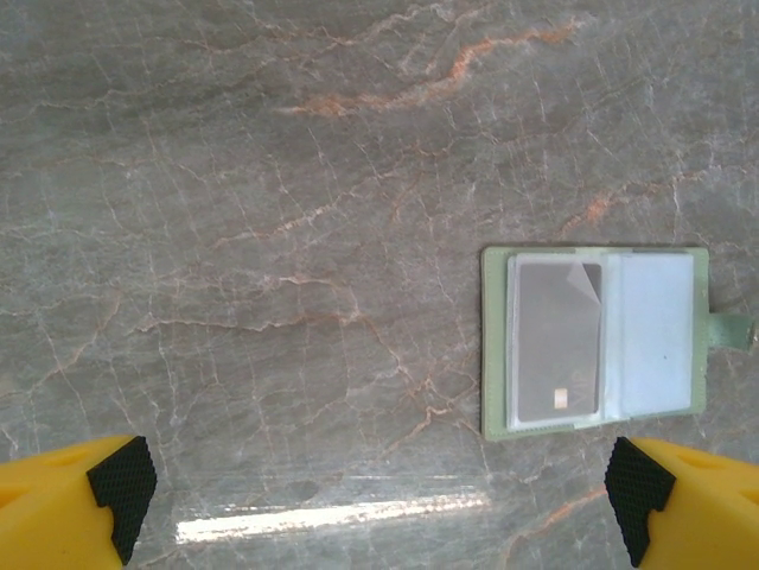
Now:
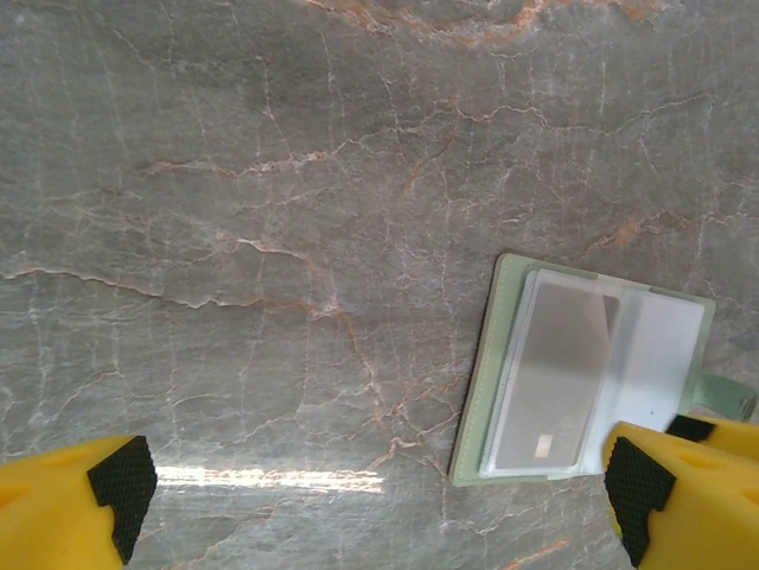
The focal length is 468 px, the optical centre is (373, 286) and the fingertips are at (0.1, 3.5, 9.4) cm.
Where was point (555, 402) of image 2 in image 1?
[561, 360]
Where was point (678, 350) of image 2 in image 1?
[676, 299]
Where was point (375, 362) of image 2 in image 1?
[399, 350]
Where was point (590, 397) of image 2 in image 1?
[594, 352]
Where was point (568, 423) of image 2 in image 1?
[579, 376]
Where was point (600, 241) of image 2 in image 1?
[573, 220]
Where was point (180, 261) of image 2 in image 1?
[244, 301]
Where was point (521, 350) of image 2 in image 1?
[517, 323]
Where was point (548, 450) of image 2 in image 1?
[566, 401]
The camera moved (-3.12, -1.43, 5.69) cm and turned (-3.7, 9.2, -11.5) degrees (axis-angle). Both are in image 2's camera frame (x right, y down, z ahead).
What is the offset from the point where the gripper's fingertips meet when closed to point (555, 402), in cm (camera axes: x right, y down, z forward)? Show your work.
Same point in image 1: (561, 360)
Lens distortion: small
Corrected for the turn = (561, 360) rotated by (3.7, -9.2, 11.5) degrees = (463, 353)
Parallax in x = 463 - 555 = -92 px
Pixels from centre = 463 - 373 = 90 px
Depth = (focal length × move right - pixels from centre × move ahead) / parallax = (468 × (-3.12) - 90 × 5.69) / (-92) = (-1460.16 - 512.1) / (-92) = -1972.26 / (-92) = 21.4 cm
Right of the camera = (x - centre x) × depth / focal length = (555 - 373) × 21.4 / 468 = 8.3 cm
Down from the camera = (y - centre y) × depth / focal length = (402 - 286) × 21.4 / 468 = 5.3 cm
From the fingertips = (right, down, depth) - fingertips = (8.3, 5.3, 21.4) - (0.1, 3.5, 9.4) = (8.2, 1.8, 12.0) cm
Between the fingers? no
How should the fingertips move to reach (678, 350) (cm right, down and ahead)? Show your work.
Same point in image 1: (676, 299)
Lens distortion: small
Corrected for the turn = (676, 299) rotated by (3.7, -9.2, 11.5) degrees = (573, 317)
Parallax in x = 573 - 678 = -105 px
Pixels from centre = 573 - 373 = 200 px
Depth = (focal length × move right - pixels from centre × move ahead) / parallax = (468 × (-3.12) - 200 × 5.69) / (-105) = (-1460.16 - 1138) / (-105) = -2598.16 / (-105) = 24.7 cm
Right of the camera ≈ 16.3 cm
Down from the camera ≈ 3.5 cm
From the fingertips = (right, down, depth) - fingertips = (16.3, 3.5, 24.7) - (0.1, 3.5, 9.4) = (16.2, 0.0, 15.3) cm
Between the fingers? no
